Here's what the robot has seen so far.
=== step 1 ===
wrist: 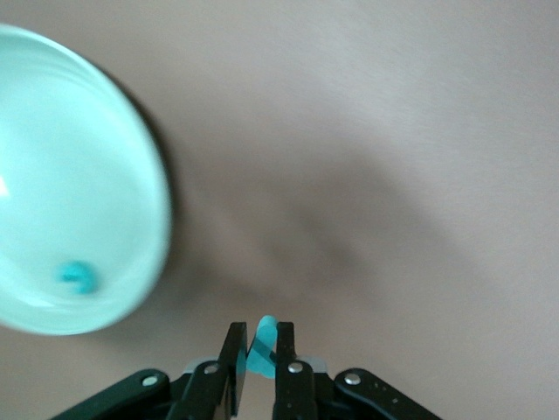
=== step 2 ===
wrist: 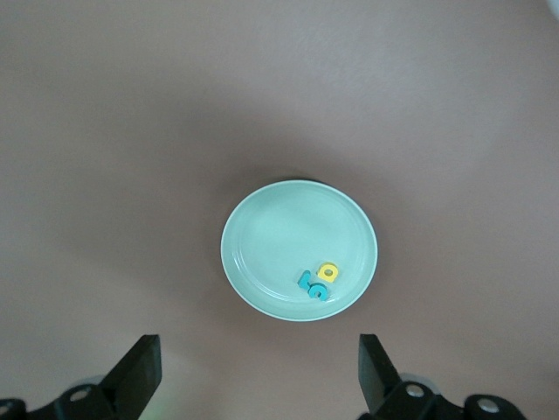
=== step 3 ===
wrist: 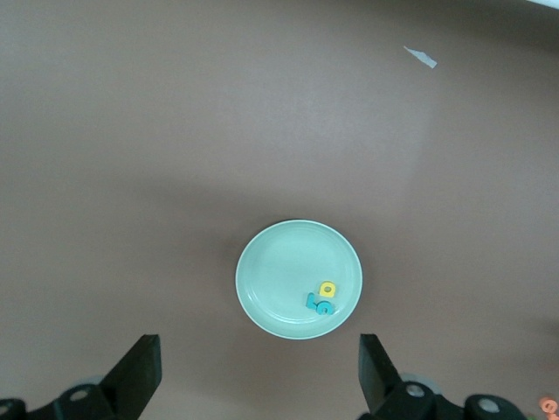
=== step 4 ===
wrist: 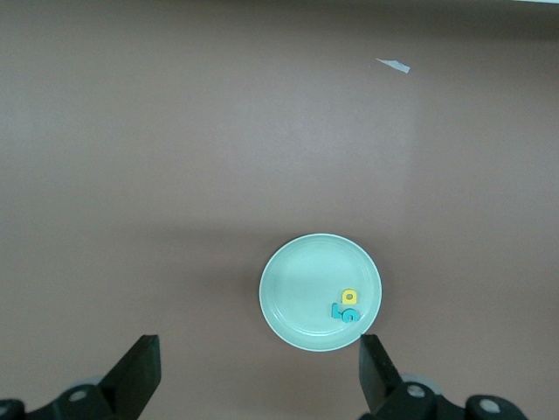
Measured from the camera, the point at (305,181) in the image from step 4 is 0.553 metres away.
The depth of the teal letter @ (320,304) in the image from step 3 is 0.549 metres.
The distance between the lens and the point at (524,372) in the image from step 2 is 0.494 metres.
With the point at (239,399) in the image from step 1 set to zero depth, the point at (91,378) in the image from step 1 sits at 0.134 metres.
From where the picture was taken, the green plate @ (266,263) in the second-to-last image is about 0.545 metres away.
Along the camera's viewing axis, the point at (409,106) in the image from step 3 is 0.506 metres out.
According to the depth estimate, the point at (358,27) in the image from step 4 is 0.528 metres from the camera.
